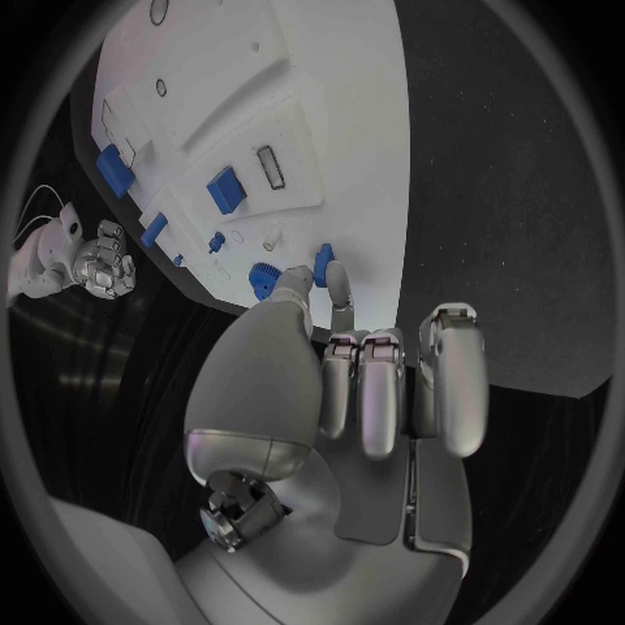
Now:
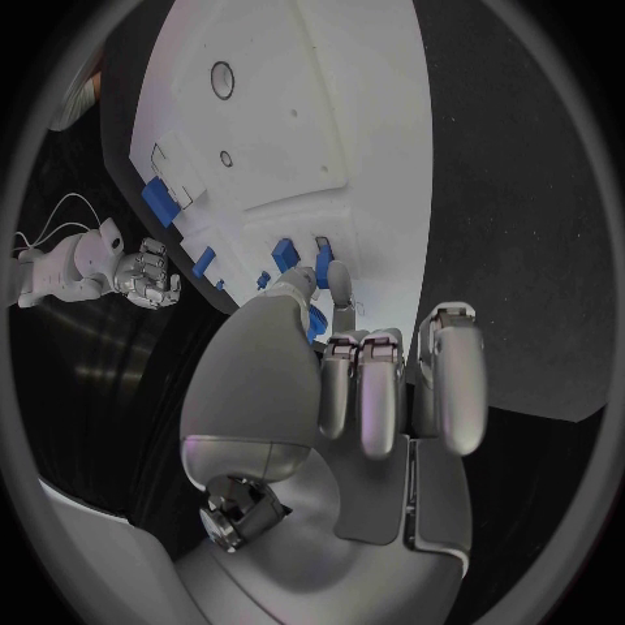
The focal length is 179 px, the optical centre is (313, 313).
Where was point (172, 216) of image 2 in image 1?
[126, 186]
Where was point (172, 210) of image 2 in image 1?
[125, 177]
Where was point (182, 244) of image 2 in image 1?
[140, 219]
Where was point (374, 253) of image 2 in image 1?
[337, 161]
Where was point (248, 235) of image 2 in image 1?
[191, 180]
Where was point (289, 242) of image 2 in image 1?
[230, 171]
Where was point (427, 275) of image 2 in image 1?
[417, 191]
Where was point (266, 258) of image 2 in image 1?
[213, 208]
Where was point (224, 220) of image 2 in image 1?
[171, 174]
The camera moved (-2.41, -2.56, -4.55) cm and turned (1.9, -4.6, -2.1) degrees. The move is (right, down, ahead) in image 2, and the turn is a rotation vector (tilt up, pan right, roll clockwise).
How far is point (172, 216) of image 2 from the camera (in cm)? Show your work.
Match in image 1: (126, 186)
Lens distortion: too large to triangulate
Estimated depth ≈ 19.3 cm
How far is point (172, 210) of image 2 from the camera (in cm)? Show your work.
Match in image 1: (125, 177)
Lens distortion: too large to triangulate
Estimated depth ≈ 19.0 cm
